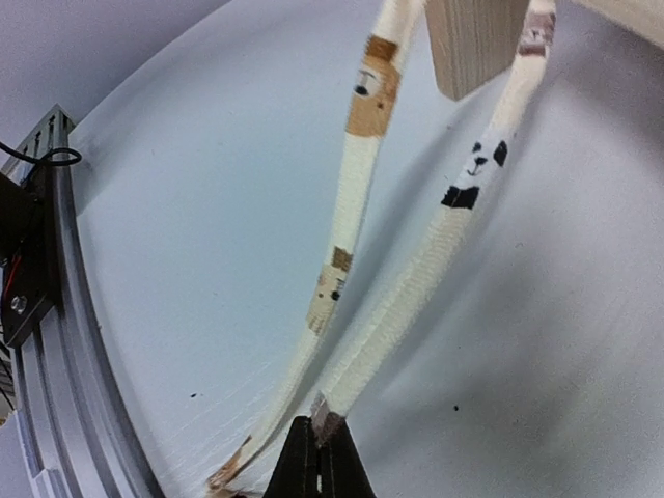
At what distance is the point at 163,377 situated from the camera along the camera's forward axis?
14.9cm

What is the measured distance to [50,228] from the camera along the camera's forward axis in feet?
0.705

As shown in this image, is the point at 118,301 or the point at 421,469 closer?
the point at 421,469

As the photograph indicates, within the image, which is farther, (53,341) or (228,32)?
(228,32)

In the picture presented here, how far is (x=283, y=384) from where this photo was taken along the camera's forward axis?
131 mm

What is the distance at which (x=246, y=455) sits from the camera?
0.397ft

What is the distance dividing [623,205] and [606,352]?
64mm

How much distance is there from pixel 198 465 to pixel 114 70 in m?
0.432

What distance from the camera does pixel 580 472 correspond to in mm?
81

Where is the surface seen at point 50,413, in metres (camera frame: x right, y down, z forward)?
(-0.163, 0.097, 0.152)

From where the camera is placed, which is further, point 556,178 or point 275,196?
point 275,196

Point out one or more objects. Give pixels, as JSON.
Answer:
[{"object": "cushion tie strap", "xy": [441, 249]}]

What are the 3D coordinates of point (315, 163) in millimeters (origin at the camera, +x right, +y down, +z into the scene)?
(-5, -43, 176)

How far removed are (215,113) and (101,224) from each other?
11.3cm

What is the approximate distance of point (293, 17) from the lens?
26.8cm

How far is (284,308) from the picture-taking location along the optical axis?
14.5cm

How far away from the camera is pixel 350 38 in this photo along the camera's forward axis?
0.728 ft

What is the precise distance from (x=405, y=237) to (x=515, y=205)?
1.91 inches
